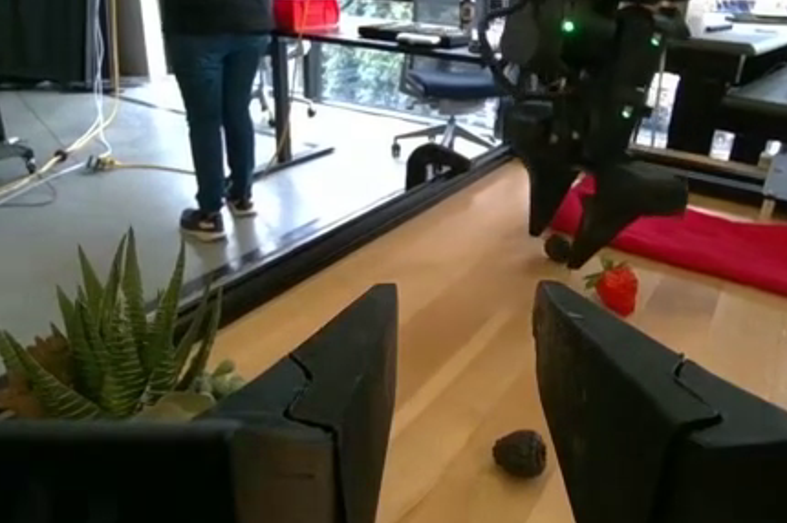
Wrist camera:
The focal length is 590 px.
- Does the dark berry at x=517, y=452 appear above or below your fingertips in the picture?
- Below.
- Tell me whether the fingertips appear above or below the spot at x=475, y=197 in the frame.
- Below.
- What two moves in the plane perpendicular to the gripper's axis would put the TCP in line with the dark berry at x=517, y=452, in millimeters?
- Right: 44 mm, down: 175 mm.
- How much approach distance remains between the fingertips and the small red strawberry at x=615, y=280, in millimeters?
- Approx. 325 mm.
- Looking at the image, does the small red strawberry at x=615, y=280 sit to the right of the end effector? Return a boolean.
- True
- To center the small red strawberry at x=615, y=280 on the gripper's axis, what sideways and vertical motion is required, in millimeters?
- Right: 147 mm, down: 157 mm.
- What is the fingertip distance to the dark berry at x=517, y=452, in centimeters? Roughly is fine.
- Approx. 24 cm.
